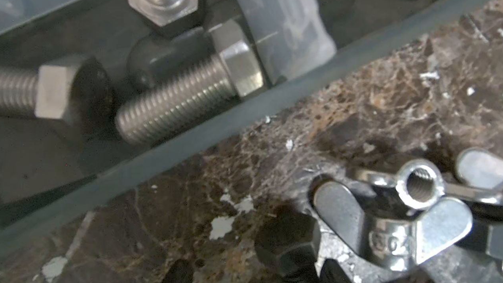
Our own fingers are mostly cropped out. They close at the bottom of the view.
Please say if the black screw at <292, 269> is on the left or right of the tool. Right.
